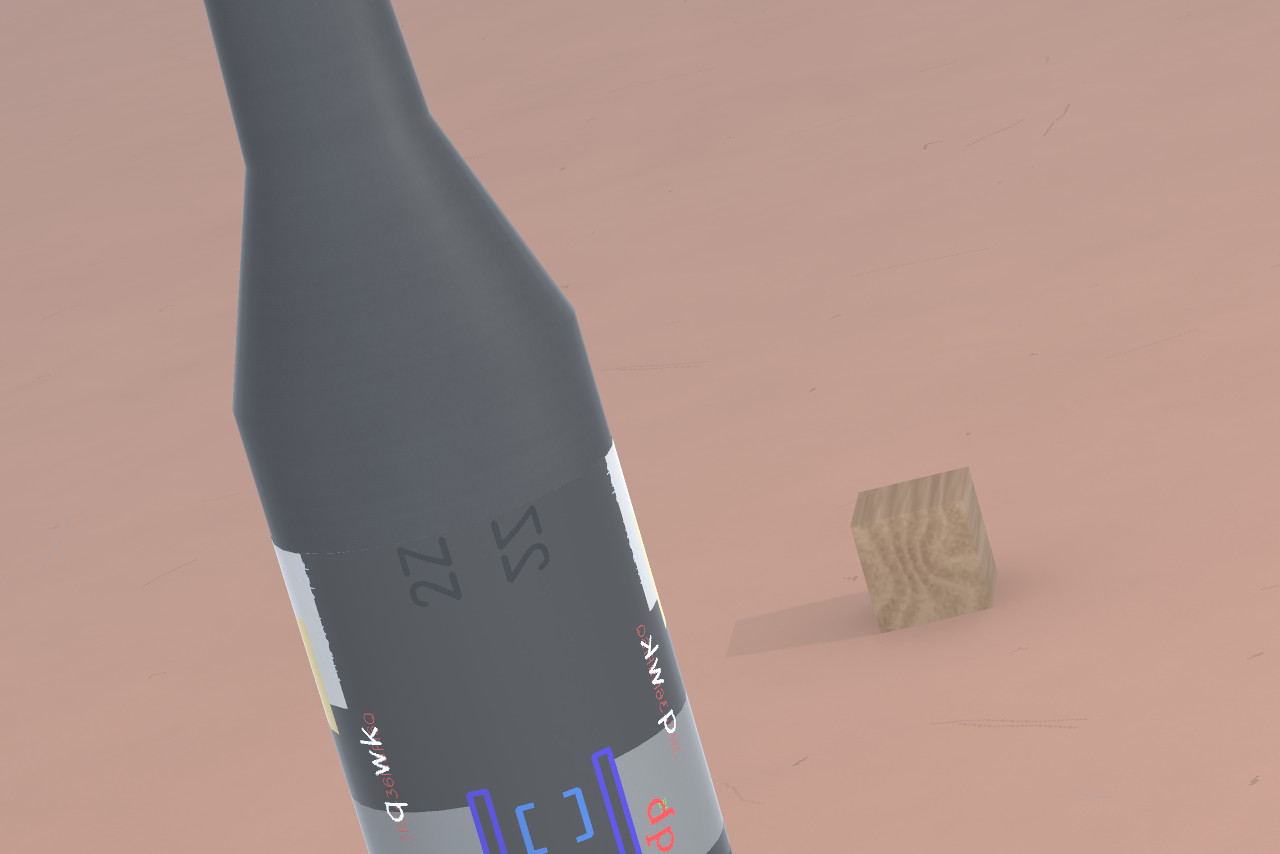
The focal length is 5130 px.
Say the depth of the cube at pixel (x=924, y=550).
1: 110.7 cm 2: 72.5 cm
1
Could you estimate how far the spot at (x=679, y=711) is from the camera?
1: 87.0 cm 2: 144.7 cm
1
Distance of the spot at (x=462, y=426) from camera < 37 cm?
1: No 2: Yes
1
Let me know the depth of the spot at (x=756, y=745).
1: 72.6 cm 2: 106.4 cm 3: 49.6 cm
2
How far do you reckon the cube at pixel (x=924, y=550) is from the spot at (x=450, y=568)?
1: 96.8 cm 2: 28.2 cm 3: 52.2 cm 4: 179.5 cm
2
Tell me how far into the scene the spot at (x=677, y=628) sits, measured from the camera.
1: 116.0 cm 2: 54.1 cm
1
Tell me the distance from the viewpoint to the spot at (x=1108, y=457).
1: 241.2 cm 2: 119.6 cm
2
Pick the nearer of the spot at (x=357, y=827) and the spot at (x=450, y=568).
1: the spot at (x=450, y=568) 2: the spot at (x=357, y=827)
1
